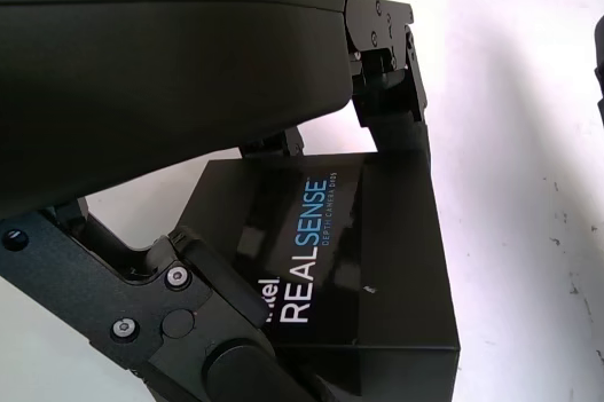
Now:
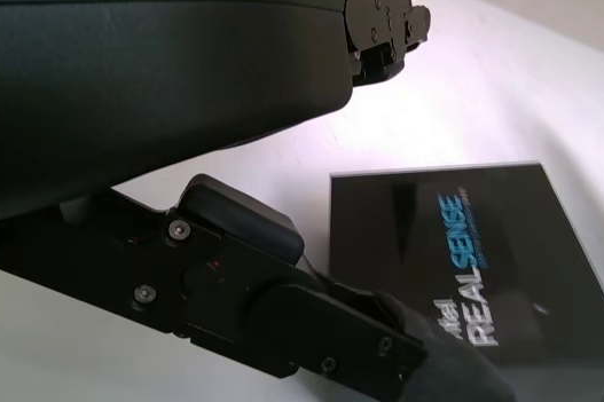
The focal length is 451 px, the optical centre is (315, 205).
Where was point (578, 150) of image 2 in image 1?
[553, 68]
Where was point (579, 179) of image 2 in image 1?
[545, 108]
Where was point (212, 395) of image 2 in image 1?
out of view
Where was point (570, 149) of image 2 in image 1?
[542, 68]
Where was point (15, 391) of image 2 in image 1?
out of view
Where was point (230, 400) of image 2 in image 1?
out of view
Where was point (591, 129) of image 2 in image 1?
[581, 35]
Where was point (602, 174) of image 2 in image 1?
[580, 96]
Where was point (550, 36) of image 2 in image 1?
out of view
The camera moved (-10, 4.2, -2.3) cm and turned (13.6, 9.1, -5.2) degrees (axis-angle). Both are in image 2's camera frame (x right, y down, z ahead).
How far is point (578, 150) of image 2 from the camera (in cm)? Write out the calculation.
In image 1: (553, 68)
Lens distortion: small
Without the rotation = (553, 68) rotated by (-13.6, -9.1, 5.2) degrees = (467, 201)
Parallax in x = 467 − 578 = -111 px
Pixels from centre = 467 − 315 = 152 px
Depth = (focal length × move right − pixels from centre × move ahead) ÷ parallax = (451 × (-10) − 152 × (-2.3)) ÷ (-111) = (-4510 − (-349.6)) ÷ (-111) = -4160.4 ÷ (-111) = 37.5 cm
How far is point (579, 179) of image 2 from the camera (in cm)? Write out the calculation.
In image 1: (545, 108)
Lens distortion: small
Without the rotation = (545, 108) rotated by (-13.6, -9.1, 5.2) degrees = (460, 236)
Parallax in x = 460 − 579 = -119 px
Pixels from centre = 460 − 315 = 145 px
Depth = (focal length × move right − pixels from centre × move ahead) ÷ parallax = (451 × (-10) − 145 × (-2.3)) ÷ (-119) = (-4510 − (-333.5)) ÷ (-119) = -4176.5 ÷ (-119) = 35.1 cm
